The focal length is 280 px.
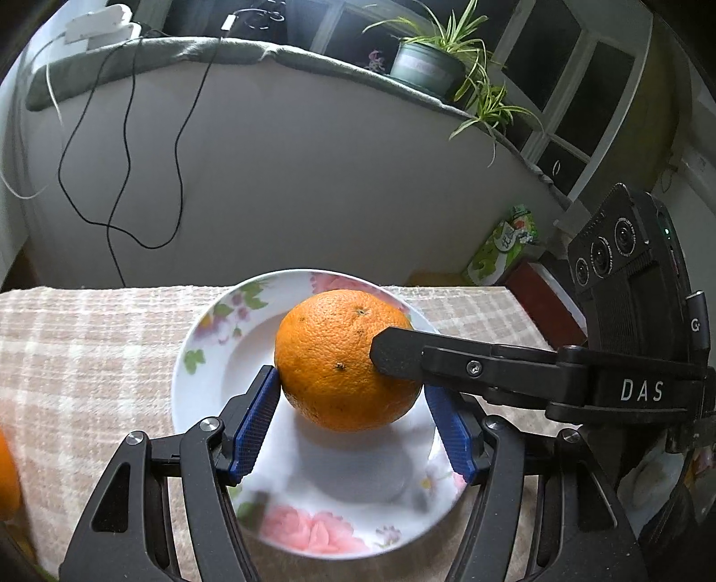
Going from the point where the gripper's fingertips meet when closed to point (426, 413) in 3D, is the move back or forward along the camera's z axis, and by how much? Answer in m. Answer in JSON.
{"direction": "forward", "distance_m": 0.034}

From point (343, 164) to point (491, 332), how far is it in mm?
364

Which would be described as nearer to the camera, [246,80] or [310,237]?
[246,80]

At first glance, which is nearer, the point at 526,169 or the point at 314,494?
the point at 314,494

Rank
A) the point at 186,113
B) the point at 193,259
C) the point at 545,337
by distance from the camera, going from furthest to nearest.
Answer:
the point at 545,337, the point at 193,259, the point at 186,113

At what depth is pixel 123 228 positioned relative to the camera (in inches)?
13.37

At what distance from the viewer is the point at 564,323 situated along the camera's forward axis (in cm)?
61.0

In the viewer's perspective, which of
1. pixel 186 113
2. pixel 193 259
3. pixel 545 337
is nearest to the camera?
pixel 186 113

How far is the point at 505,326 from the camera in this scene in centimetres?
30.4

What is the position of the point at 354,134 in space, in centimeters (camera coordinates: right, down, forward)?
(0.2, -27.6, 40.7)

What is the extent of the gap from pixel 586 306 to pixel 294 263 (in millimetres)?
540

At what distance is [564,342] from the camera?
0.613 meters

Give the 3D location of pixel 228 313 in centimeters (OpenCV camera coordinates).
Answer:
(-7.3, 0.9, 14.9)

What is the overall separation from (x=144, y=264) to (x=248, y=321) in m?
0.432

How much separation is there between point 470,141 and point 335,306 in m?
0.563

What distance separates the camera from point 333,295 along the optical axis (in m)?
0.126

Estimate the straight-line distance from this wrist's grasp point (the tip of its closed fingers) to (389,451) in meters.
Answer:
0.064

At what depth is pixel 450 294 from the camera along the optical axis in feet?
0.996

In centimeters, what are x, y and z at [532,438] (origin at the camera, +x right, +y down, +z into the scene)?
(5.7, 4.5, 6.5)

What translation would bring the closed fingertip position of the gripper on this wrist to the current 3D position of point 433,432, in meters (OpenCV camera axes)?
(0.051, 0.050, 0.023)

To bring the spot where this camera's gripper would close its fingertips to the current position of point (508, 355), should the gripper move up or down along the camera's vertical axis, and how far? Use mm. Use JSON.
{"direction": "up", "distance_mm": 17}

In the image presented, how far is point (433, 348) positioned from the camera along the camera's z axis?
3.40 inches

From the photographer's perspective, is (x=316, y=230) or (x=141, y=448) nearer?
(x=141, y=448)

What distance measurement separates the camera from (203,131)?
0.308m

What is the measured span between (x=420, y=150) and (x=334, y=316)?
0.483 metres

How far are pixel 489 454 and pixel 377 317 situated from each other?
7.3 cm

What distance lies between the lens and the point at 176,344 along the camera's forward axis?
0.151 m
